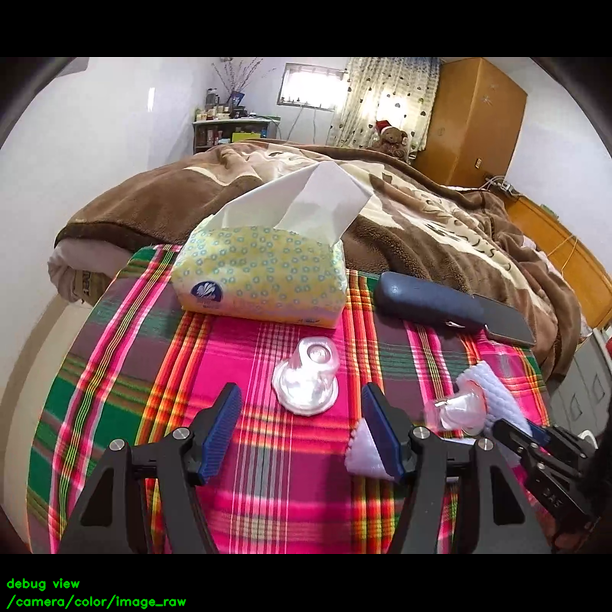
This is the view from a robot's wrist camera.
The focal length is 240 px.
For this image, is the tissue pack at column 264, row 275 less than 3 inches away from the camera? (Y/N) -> N
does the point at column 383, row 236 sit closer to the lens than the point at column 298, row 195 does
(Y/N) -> N
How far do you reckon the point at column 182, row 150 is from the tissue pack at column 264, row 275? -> about 82.2 inches
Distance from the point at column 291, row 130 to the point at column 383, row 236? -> about 87.3 inches
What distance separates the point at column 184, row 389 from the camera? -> about 5.6 inches
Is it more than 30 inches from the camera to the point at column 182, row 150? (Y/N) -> Y
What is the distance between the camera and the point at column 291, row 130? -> about 67.0 inches
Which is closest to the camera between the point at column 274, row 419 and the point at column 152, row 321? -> the point at column 274, row 419
